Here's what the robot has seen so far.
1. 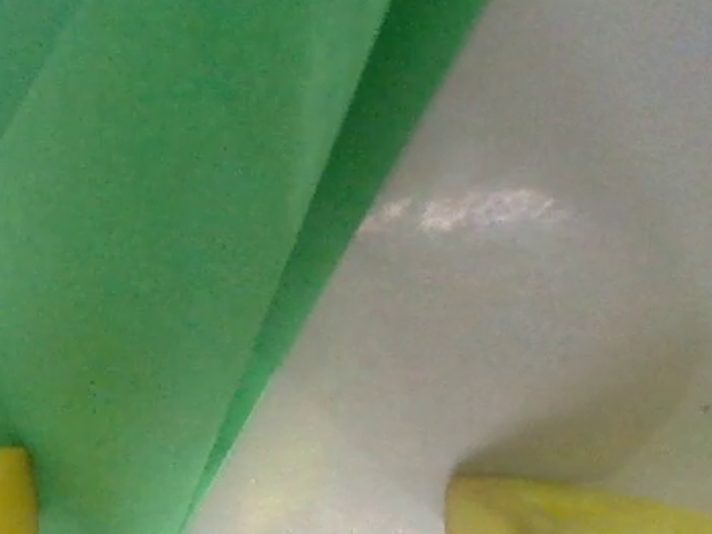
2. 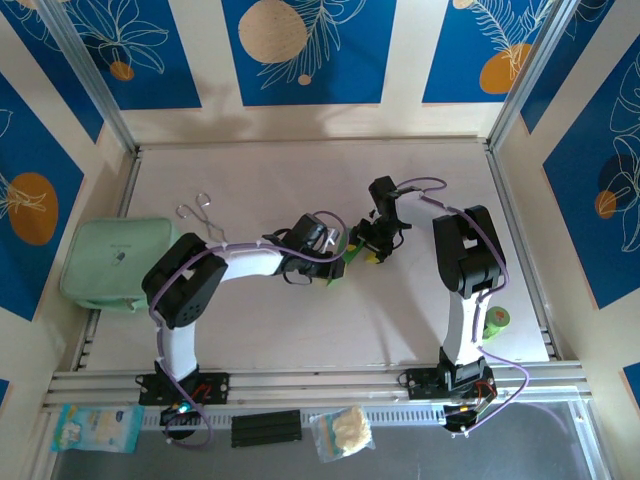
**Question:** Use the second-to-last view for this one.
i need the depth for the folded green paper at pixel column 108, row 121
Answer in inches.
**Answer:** 3in.

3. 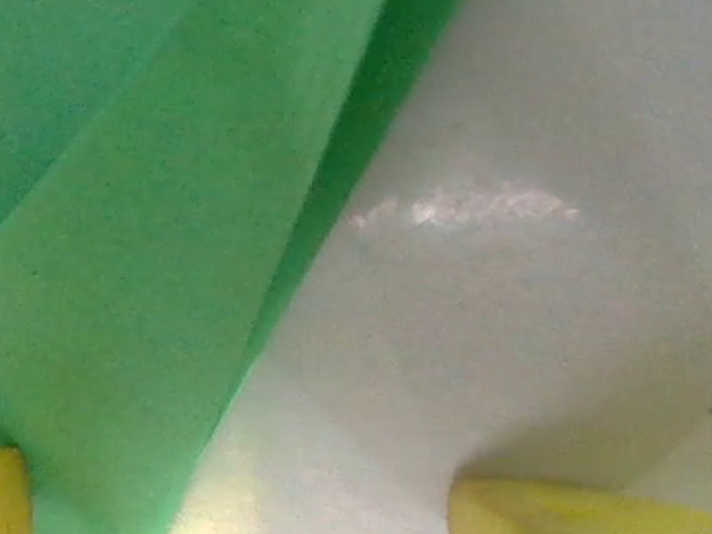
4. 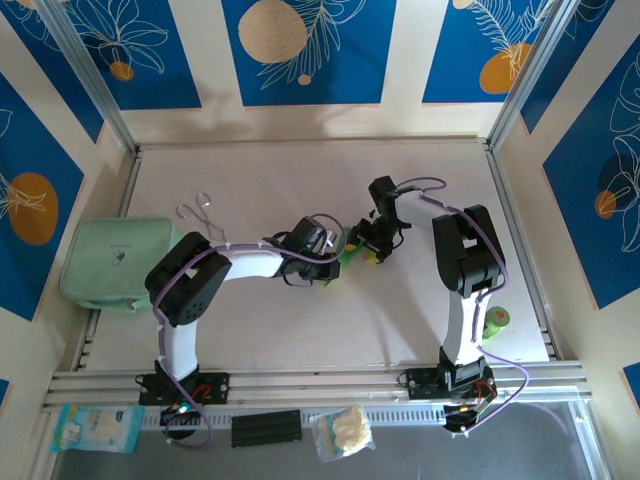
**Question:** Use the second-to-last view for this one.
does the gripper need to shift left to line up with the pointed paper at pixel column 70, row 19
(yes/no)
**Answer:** Yes.

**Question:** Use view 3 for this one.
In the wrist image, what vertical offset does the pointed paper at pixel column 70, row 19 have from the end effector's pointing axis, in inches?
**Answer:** 2in up.

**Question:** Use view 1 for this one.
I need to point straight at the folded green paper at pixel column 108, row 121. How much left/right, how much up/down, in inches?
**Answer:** 1in left; 2in up.

